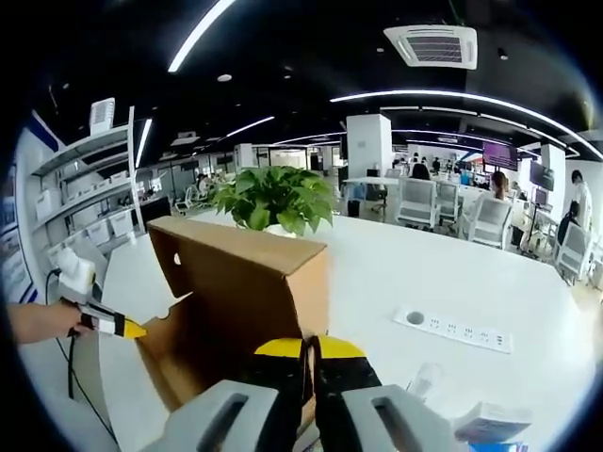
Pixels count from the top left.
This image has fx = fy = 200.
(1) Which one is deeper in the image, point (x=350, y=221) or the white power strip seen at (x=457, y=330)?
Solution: Point (x=350, y=221).
